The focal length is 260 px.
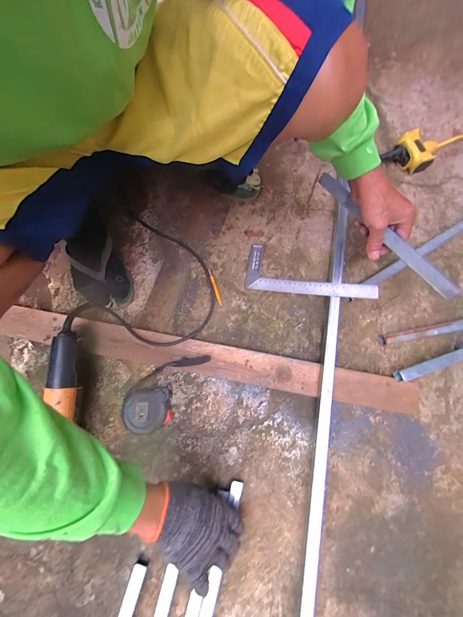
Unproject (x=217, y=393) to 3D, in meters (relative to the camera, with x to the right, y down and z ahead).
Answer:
(-0.027, 0.163, 0.490)

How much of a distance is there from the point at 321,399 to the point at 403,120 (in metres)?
0.700

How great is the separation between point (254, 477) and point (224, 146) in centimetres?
51.3

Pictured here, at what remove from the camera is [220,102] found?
0.879 feet

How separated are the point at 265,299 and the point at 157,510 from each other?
382 mm

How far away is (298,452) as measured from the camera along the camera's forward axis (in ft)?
1.514

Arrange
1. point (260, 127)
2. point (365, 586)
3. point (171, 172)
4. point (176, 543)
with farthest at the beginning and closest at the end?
point (171, 172) > point (365, 586) > point (176, 543) > point (260, 127)

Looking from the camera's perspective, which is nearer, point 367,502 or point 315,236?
point 367,502

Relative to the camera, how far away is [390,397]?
47.0 centimetres

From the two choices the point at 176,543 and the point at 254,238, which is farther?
the point at 254,238

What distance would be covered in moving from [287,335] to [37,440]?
41.0 centimetres

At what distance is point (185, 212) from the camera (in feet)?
1.909

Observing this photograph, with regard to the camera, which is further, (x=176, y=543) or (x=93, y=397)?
(x=93, y=397)

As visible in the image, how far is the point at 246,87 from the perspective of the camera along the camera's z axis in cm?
25.0

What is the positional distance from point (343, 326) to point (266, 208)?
308 millimetres

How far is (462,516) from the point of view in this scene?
43.5 cm

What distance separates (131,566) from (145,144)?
662 millimetres

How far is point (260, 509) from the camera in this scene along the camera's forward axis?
17.38 inches

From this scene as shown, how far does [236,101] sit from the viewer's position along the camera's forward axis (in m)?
0.260

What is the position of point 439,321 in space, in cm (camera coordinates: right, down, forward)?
(41.3, 2.7, 50.9)

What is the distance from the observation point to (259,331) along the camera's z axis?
0.517 meters

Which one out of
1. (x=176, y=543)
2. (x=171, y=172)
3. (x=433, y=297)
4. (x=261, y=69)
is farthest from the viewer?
(x=171, y=172)

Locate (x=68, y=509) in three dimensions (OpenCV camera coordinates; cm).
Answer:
(-15.3, 18.8, 24.0)
